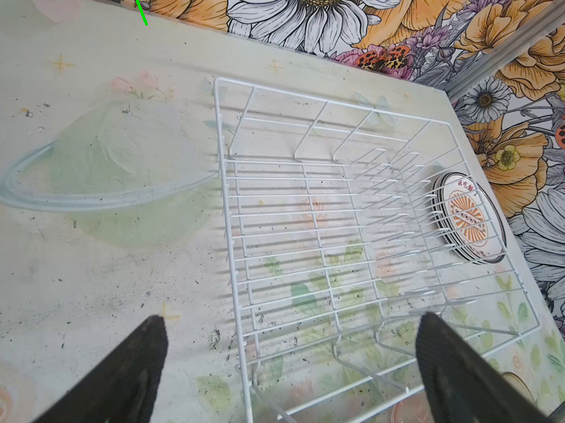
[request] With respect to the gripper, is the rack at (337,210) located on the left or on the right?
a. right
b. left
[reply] a
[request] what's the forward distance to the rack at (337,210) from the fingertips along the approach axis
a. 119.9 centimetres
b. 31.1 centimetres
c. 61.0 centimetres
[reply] b
